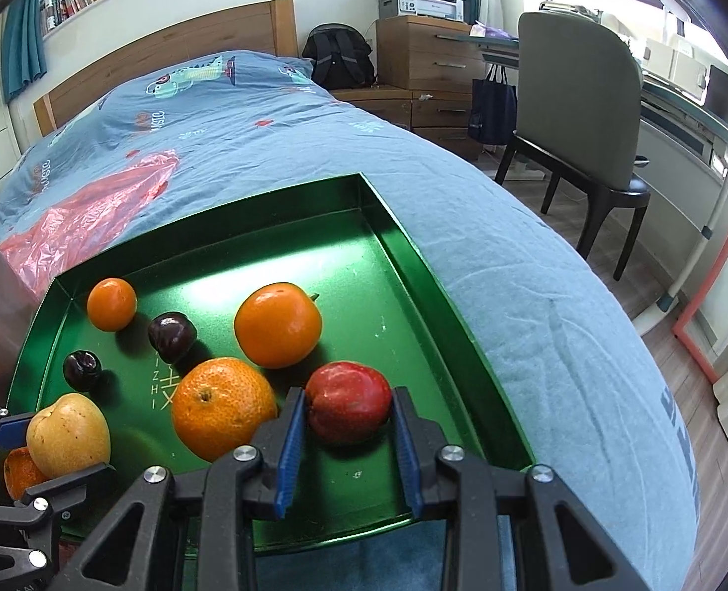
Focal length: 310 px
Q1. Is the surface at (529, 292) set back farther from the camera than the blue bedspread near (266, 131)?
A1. No.

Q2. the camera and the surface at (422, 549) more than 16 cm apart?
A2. No.

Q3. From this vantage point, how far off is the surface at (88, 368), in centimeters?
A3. Depth: 12.5 cm.

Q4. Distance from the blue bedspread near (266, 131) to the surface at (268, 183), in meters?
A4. It's about 0.258 m.

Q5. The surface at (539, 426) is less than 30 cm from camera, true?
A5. Yes.

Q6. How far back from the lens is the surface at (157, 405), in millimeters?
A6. Estimated at 130 mm.

